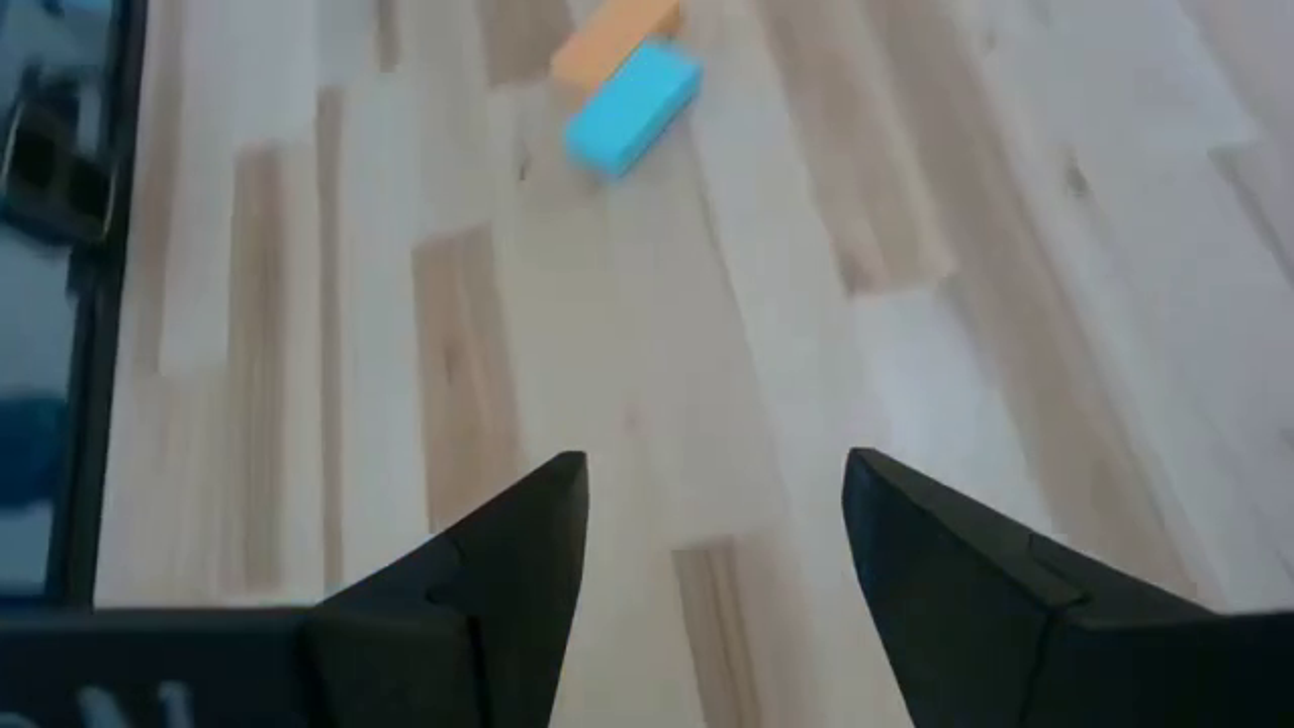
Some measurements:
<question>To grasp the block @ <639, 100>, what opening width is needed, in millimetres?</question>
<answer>Around 33 mm across.</answer>
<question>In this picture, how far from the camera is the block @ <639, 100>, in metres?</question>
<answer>Maybe 0.286 m.</answer>
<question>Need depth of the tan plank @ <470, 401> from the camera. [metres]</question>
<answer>Estimated at 0.266 m.</answer>
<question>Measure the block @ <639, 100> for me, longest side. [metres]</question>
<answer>Approximately 0.067 m.</answer>
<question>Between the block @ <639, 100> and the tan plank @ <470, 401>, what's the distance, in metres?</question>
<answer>Somewhere around 0.149 m.</answer>
